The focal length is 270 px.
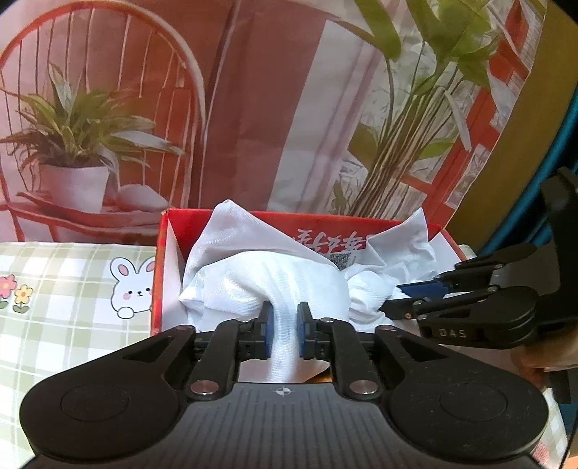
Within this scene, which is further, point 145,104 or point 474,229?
point 474,229

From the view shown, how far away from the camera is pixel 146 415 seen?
0.147ft

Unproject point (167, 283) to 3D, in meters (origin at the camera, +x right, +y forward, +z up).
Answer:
(-0.074, 0.160, -0.025)

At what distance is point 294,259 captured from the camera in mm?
186

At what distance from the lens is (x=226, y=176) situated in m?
0.38

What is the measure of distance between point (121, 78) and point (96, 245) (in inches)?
8.81

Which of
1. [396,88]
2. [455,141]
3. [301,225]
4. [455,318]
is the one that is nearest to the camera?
[455,318]

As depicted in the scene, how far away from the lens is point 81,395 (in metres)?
0.04

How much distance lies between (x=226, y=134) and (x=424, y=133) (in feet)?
0.98

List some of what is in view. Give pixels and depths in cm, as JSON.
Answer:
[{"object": "crumpled white satin cloth", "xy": [267, 285], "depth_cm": 15.9}]

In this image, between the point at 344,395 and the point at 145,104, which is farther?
the point at 145,104

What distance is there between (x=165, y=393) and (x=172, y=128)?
34.1 centimetres

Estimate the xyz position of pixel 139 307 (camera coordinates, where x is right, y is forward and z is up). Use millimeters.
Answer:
(-156, 259, -69)

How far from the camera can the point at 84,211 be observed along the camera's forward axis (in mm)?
363

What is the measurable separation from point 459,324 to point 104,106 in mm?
431

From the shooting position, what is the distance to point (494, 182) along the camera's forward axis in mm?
471

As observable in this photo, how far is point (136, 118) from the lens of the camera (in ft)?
0.95

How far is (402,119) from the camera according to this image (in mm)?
339
